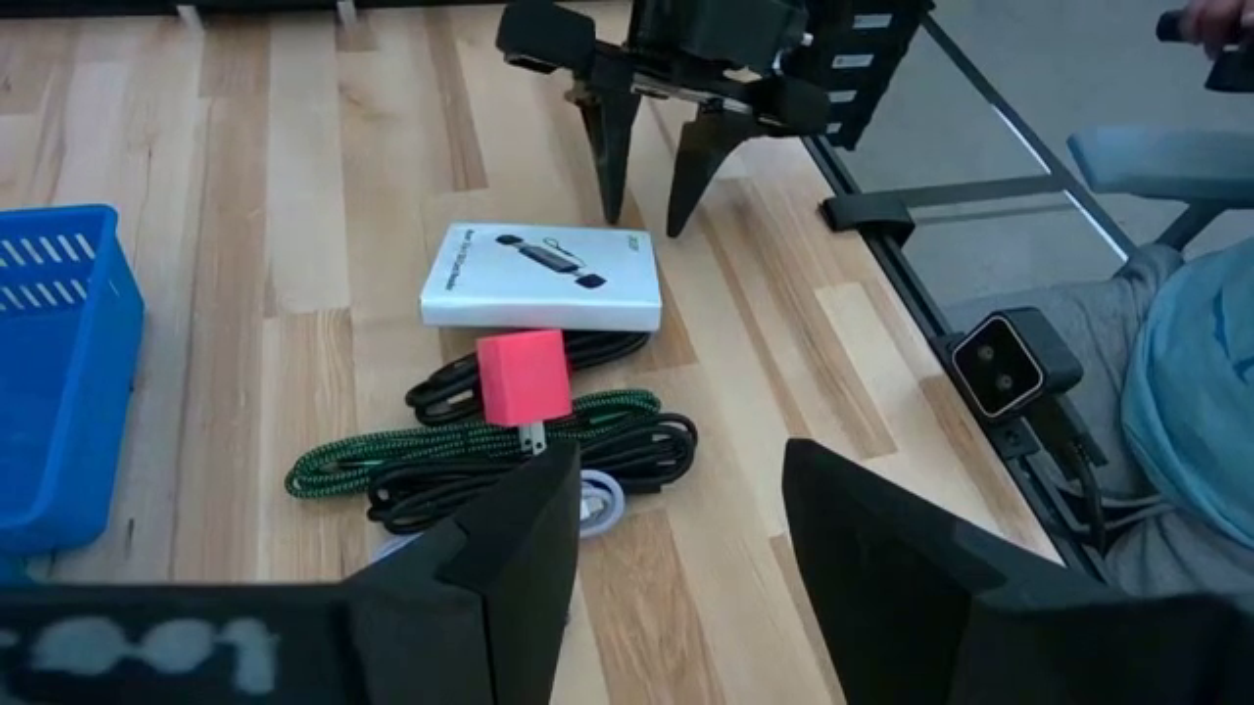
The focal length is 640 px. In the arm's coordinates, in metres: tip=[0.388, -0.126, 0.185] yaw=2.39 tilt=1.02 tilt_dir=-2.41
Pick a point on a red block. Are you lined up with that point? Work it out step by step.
Red block: pixel (524, 375)
Spot straight below the gripper: (599, 687)
Gap right in the image ≈ -0.041 m
Gap up in the image ≈ 0.110 m
Image right, in the arm's axes = (cos(yaw), sin(yaw)) = (cos(2.39), sin(2.39)) = (-0.731, 0.683)
Image up, in the arm's axes = (-sin(yaw), cos(yaw)) = (-0.683, -0.731)
Move = gap right × image right + gap up × image up = -0.041 × (-0.731, 0.683) + 0.110 × (-0.683, -0.731) = (-0.045, -0.108) m
Target = tip + move = (0.388, -0.126) + (-0.045, -0.108) = (0.343, -0.234) m
Distance to move = √((-0.045)² + (-0.108)²) = 0.117 m
Lined up (within 0.02 m)? 0.117 ≥ 0.02, so no
